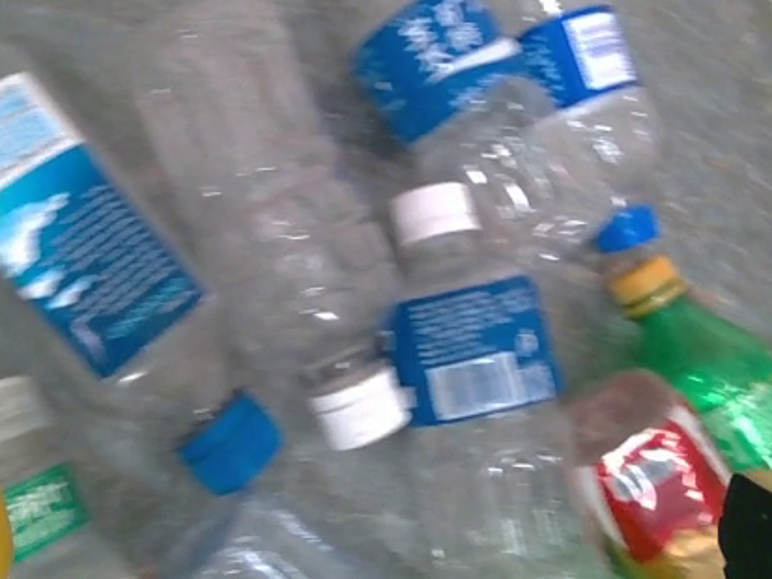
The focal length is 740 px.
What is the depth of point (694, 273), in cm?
40.5
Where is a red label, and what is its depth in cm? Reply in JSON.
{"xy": [664, 482], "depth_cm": 28.0}
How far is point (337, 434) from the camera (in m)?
0.255
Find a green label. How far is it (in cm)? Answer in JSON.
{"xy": [45, 508], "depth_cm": 20.3}
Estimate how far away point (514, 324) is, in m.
0.261
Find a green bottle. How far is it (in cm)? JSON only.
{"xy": [722, 368], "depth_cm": 32.4}
